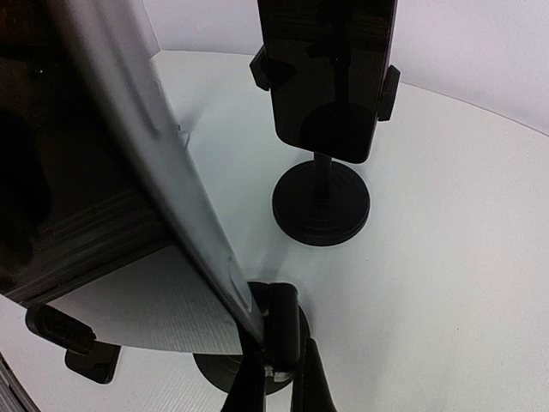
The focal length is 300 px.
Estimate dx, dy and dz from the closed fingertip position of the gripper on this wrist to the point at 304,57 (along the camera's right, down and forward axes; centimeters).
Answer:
(2.0, -13.5, 5.5)

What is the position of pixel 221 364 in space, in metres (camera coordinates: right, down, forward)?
(-0.043, 0.146, 0.245)

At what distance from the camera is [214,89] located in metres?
0.51

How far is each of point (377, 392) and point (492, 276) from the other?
179 mm

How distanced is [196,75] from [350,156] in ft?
1.52

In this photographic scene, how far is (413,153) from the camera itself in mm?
365

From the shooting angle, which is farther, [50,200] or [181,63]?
[181,63]

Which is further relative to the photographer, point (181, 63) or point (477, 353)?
point (181, 63)

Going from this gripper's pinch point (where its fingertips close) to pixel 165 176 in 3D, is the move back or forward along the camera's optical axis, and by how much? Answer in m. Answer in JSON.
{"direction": "back", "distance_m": 0.054}

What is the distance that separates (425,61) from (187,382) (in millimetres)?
590

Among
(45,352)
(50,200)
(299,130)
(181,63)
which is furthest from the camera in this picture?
(181,63)

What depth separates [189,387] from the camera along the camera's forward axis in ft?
0.78

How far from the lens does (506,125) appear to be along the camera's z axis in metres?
0.38

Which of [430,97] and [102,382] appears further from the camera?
[430,97]

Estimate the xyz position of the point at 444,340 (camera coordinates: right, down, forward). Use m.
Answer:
(0.171, 0.130, 0.231)

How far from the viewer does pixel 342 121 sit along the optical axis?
0.18 metres

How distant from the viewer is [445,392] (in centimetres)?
20.2

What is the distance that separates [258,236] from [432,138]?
28.7cm

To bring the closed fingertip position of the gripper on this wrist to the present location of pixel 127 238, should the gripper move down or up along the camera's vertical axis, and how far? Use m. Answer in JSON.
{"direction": "up", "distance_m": 0.047}

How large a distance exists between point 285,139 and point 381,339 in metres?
0.20

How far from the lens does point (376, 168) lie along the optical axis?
35.7 centimetres

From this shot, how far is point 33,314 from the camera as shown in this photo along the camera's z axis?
7.2 cm

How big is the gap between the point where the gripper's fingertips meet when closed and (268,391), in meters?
0.18

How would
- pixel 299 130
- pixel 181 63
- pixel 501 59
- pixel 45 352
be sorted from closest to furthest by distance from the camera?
pixel 299 130
pixel 45 352
pixel 501 59
pixel 181 63

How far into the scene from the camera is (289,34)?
0.14 meters

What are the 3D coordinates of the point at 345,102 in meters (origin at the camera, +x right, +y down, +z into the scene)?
(0.045, -0.061, 0.163)

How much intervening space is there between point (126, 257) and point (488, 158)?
0.46 m
